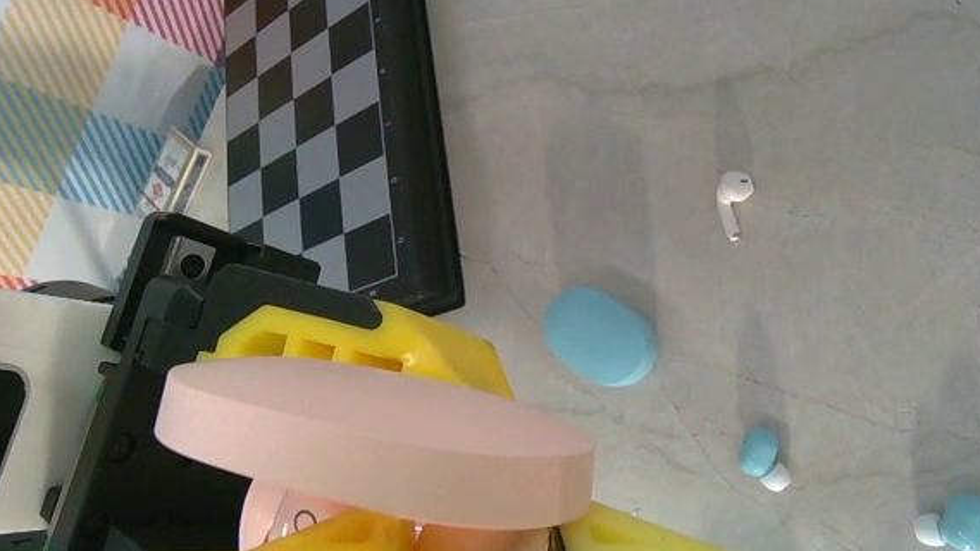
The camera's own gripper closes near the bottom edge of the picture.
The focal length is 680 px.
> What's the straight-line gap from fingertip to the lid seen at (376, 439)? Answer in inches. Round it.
approximately 1 inch
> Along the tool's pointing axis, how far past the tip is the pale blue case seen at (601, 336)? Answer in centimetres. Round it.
approximately 22 centimetres
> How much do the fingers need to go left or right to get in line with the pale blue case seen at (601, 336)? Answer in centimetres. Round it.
6 centimetres right
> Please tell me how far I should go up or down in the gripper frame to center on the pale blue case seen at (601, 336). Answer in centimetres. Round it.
10 centimetres down
